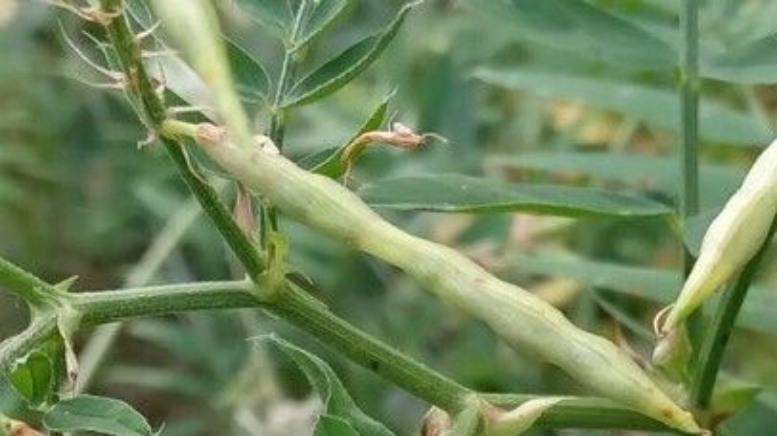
(1) Give your best guess for how wide the elongated seed pod seen at (444, 278) is.
Solution: 0.003 m
(2) Give the true size of the elongated seed pod seen at (444, 278) along its longest axis.
A) 0.025 m B) 0.038 m
Solution: B) 0.038 m
